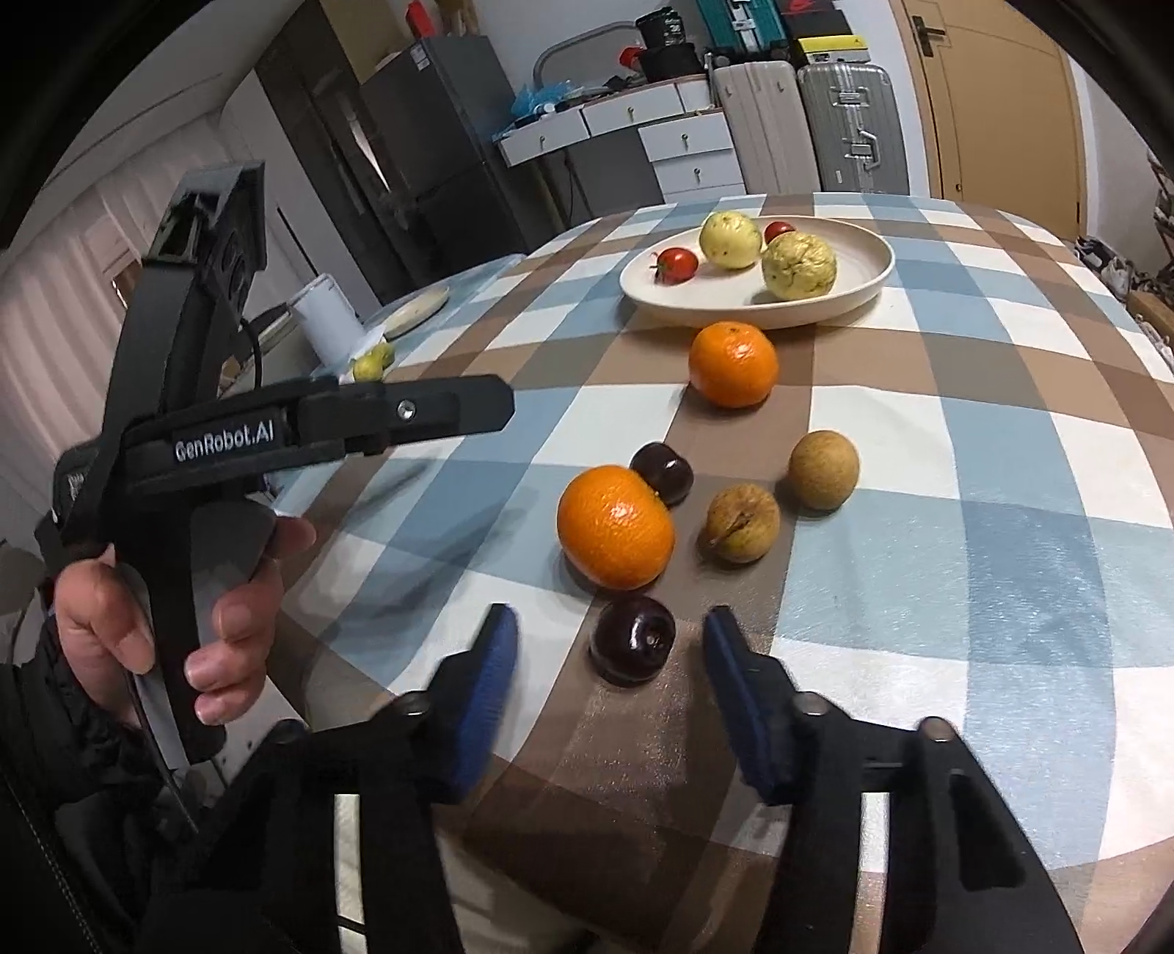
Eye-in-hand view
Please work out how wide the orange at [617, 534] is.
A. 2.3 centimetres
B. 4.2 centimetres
B.
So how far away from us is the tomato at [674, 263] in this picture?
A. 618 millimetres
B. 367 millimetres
B.
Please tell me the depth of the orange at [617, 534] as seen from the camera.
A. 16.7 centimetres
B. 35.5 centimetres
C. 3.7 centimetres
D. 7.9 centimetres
A.
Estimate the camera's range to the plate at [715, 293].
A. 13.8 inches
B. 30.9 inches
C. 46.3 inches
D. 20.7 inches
A.
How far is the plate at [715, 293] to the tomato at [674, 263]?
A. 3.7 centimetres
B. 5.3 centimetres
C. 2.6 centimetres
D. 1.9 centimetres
B.
